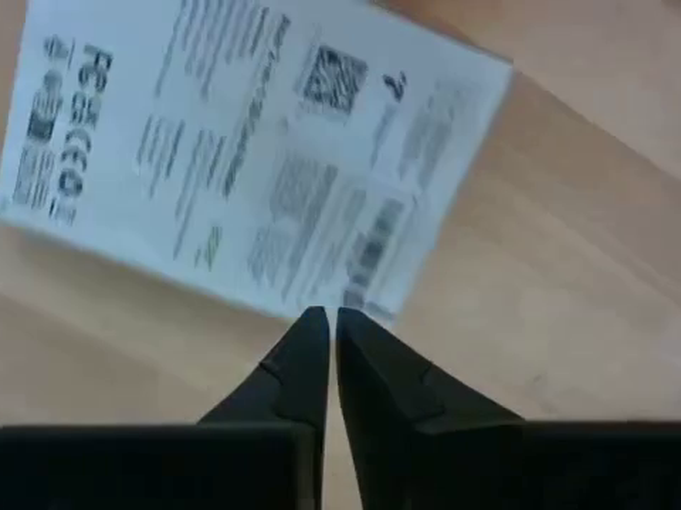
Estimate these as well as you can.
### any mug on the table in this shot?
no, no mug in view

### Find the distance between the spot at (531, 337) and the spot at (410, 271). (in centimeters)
4.8

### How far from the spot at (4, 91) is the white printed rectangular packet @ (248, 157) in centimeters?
7.0

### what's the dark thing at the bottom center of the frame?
the gripper's two black fingers

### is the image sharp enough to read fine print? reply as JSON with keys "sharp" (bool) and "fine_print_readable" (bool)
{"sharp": false, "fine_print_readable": false}

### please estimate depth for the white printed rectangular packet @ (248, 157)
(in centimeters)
12.8

